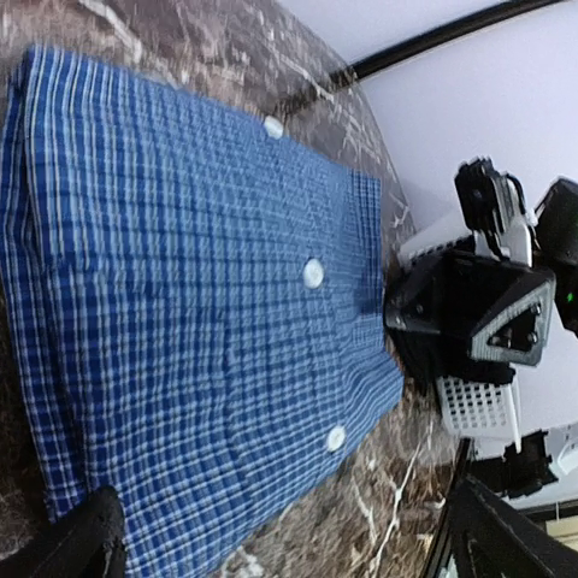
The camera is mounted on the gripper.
Input: To centre the cloth at pixel x=190, y=378 in a zoomed-in view, which direction should the image itself be dragged, left or right?
1. right
2. left
Output: 1
Input: Of left or right, which half of the picture contains the part of the cloth at pixel x=190, y=378?
1. left
2. right
Output: 1
